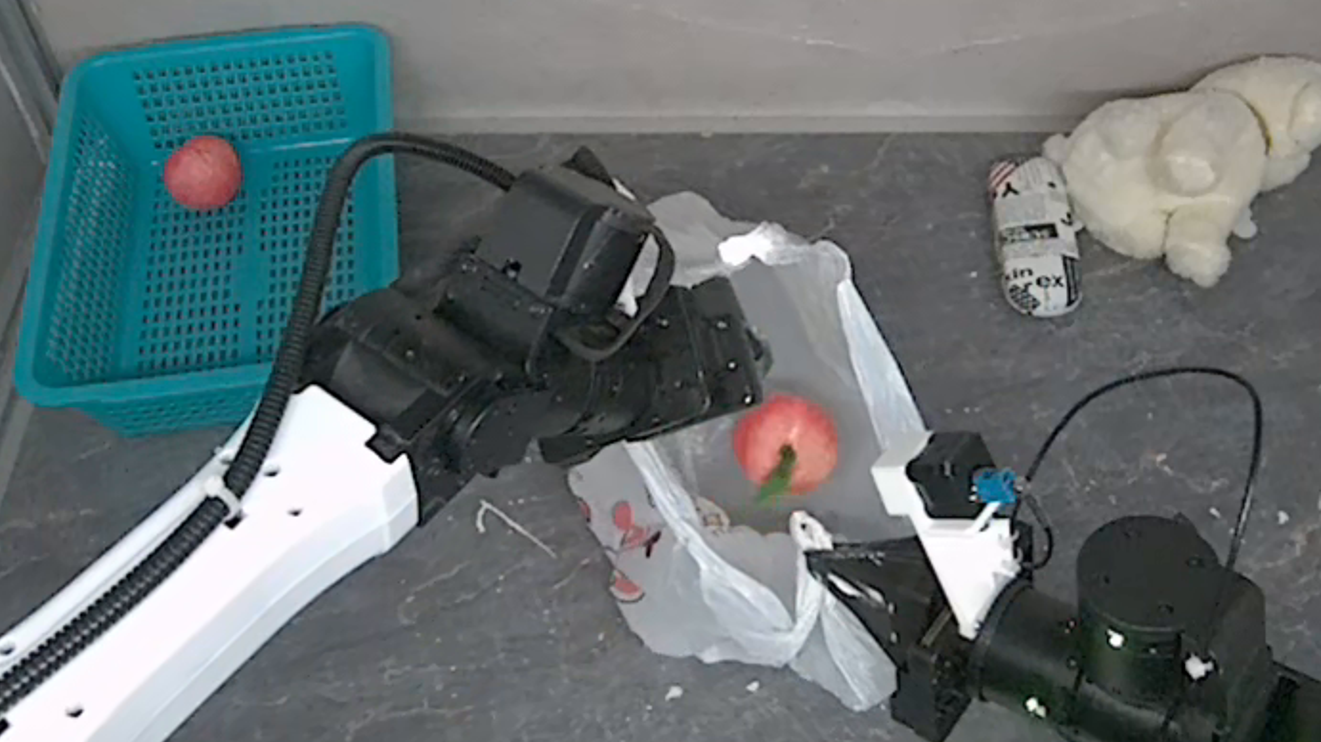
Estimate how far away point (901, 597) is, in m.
0.66
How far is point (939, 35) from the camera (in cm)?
120.2
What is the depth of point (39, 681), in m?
0.44
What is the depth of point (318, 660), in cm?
92.9
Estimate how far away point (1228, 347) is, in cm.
109.0
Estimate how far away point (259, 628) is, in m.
0.49
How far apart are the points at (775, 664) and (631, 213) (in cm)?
29.4
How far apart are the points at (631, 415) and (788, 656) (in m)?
0.17
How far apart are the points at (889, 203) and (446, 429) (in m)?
0.73
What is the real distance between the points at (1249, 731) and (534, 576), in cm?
50.6
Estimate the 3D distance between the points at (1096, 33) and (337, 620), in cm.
77.4
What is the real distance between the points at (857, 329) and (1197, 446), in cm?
37.9
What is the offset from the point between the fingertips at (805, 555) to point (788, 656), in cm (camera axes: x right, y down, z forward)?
-0.8, 5.6, 1.1
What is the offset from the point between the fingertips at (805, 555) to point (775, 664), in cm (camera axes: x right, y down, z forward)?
-1.5, 6.2, 1.6
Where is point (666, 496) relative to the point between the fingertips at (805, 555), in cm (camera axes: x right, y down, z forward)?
-7.3, -2.2, 4.9
